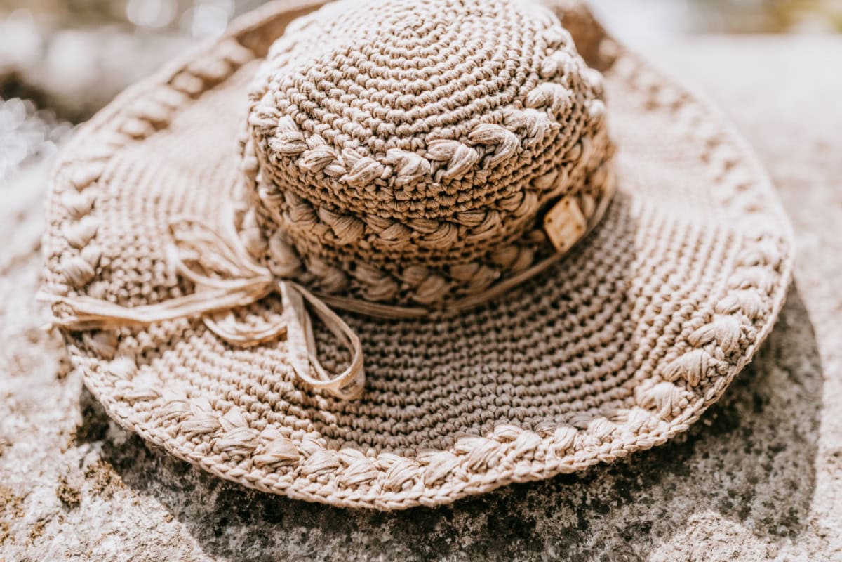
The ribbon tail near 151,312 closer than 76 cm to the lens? Yes
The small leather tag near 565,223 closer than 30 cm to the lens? No
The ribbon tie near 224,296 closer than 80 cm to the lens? Yes
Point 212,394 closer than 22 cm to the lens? No
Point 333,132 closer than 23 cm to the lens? No
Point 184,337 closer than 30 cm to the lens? No
